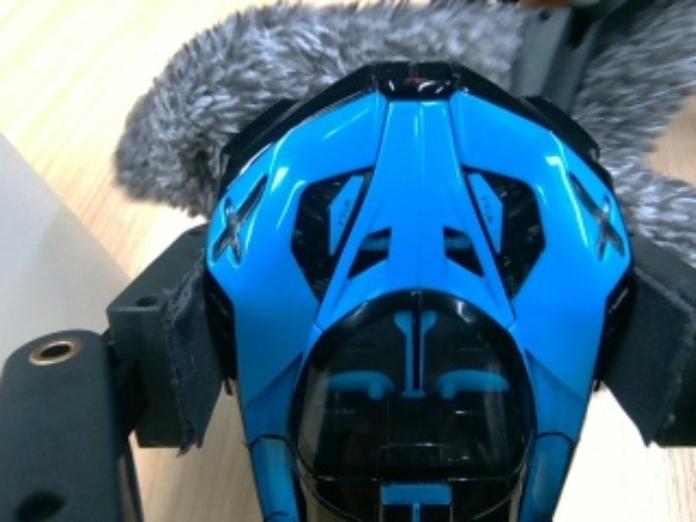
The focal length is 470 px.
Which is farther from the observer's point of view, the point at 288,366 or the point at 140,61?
the point at 140,61

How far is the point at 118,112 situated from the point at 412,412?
0.881ft

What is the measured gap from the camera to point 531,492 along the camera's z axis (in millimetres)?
81

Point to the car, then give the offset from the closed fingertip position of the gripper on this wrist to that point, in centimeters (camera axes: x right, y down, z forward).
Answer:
(416, 283), offset (-0.5, 0.2, -3.7)

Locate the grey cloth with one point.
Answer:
(270, 66)

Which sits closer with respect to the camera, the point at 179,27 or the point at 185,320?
the point at 185,320

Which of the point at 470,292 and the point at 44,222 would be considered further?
the point at 44,222

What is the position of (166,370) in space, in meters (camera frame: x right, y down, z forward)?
(-0.028, 0.017, 0.075)

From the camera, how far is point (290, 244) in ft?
0.251

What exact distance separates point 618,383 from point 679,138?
0.190 meters

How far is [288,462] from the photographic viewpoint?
0.085m

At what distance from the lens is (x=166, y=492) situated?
0.164m

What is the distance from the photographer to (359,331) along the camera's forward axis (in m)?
0.077

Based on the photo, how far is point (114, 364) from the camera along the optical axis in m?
0.075

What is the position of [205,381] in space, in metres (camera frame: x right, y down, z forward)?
(-0.026, 0.022, 0.086)

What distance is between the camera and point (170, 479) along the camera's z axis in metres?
0.166

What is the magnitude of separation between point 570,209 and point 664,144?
19.2 centimetres

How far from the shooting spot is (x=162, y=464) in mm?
169
